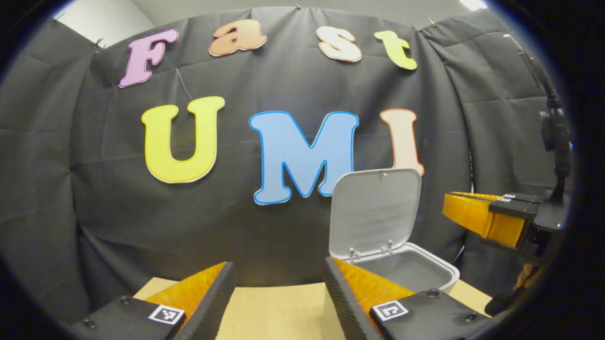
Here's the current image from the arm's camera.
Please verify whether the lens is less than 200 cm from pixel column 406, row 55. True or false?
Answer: True
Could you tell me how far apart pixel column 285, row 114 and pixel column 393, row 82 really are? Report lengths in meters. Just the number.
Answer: 0.529
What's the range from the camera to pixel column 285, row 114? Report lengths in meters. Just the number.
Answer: 0.675
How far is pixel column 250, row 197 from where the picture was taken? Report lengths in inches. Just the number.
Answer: 25.5
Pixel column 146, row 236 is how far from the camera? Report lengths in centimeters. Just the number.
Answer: 56.3
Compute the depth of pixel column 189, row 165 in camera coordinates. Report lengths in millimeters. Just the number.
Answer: 612
